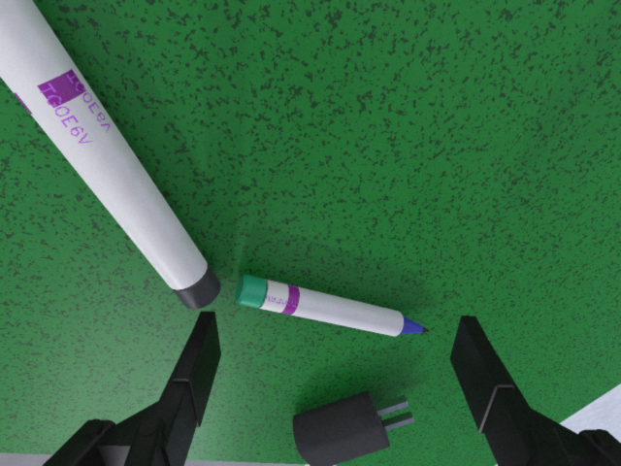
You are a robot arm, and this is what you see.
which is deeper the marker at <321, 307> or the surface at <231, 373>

The surface at <231, 373> sits farther back.

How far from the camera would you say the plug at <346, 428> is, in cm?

Maybe 20.6 centimetres.

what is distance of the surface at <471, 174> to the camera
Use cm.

Around 13.9 centimetres.

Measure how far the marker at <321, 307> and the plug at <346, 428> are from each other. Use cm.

Close to 9.3 centimetres.

